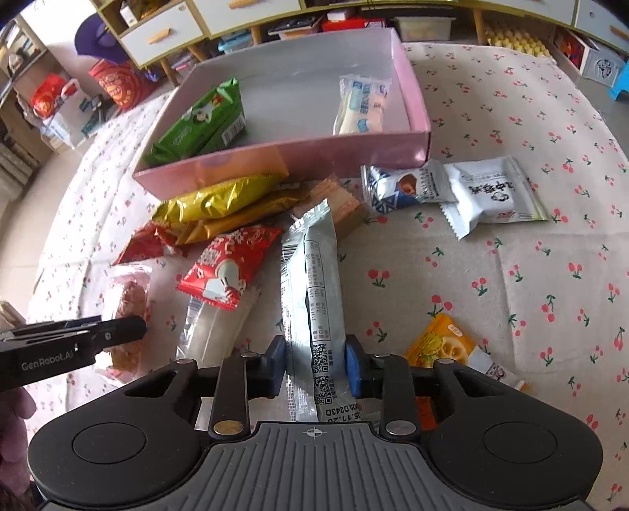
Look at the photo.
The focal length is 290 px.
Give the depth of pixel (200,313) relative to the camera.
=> 18.2 cm.
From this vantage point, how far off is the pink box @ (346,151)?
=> 19.3 cm.
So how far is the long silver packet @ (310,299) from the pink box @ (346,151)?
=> 11.7 cm.
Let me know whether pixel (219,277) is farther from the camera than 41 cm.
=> No.
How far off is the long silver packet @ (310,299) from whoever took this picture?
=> 13.2 cm.
